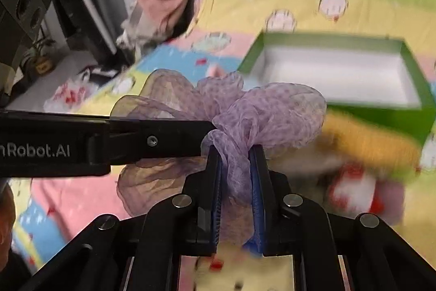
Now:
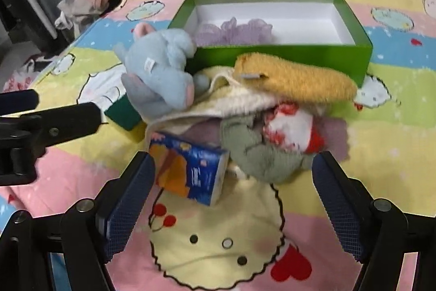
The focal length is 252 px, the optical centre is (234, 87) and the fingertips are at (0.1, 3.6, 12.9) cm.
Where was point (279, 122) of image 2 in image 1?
[344, 185]
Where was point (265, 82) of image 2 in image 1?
[337, 145]
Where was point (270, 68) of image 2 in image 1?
[344, 131]
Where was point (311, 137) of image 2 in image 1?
[372, 202]
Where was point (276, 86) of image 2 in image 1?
[348, 149]
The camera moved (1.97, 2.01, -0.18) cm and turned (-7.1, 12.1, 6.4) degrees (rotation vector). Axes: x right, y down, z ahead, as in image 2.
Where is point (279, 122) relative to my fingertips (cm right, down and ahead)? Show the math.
Match in image 1: (344, 185)
Lens distortion: too large to triangulate
Estimated depth ≈ 20.9 cm
Right of the camera = (x − centre x) × depth ÷ focal length = (279 − 234) × 20.9 ÷ 252 = 3.7 cm
Down from the camera = (y − centre y) × depth ÷ focal length = (122 − 87) × 20.9 ÷ 252 = 2.9 cm
From the fingertips = (right, down, depth) − fingertips = (3.7, 2.9, 20.9) − (0.1, 3.6, 12.9) = (3.6, -0.7, 8.0) cm
Between the fingers? no
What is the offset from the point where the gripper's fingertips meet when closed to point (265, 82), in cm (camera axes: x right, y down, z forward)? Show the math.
Match in image 1: (337, 145)
Lens distortion: too large to triangulate
Estimated depth ≈ 19.6 cm
Right of the camera = (x − centre x) × depth ÷ focal length = (265 − 234) × 19.6 ÷ 252 = 2.4 cm
Down from the camera = (y − centre y) × depth ÷ focal length = (82 − 87) × 19.6 ÷ 252 = -0.4 cm
From the fingertips = (right, down, depth) − fingertips = (2.4, -0.4, 19.6) − (0.1, 3.6, 12.9) = (2.3, -4.0, 6.7) cm
Between the fingers? no
